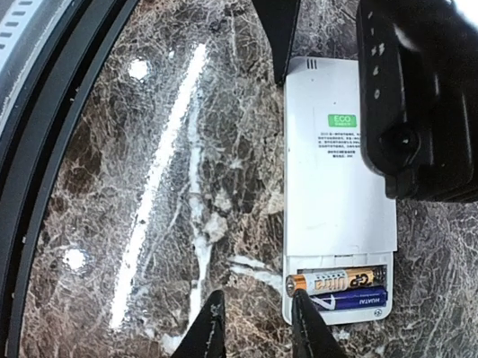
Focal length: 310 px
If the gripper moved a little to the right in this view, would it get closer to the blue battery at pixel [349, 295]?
yes
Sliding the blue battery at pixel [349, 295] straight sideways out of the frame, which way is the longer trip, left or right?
left
